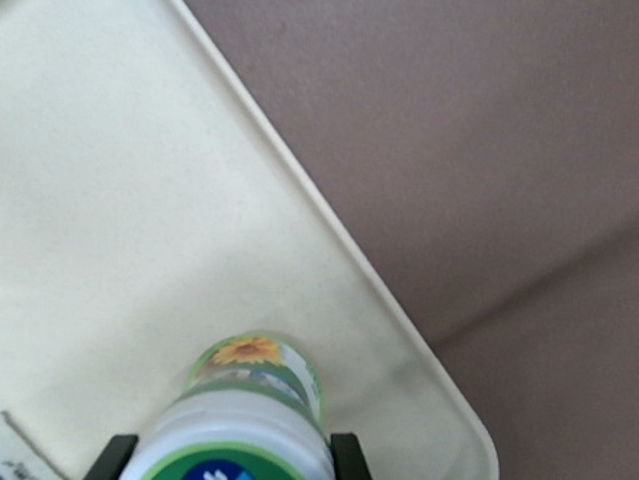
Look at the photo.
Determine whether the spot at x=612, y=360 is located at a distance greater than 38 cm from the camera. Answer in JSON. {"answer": false}
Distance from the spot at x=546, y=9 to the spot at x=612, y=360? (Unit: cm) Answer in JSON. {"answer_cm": 13.0}
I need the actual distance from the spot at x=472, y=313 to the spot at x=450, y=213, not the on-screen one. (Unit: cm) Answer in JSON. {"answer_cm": 3.9}
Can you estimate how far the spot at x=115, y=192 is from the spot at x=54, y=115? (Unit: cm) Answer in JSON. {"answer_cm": 3.6}
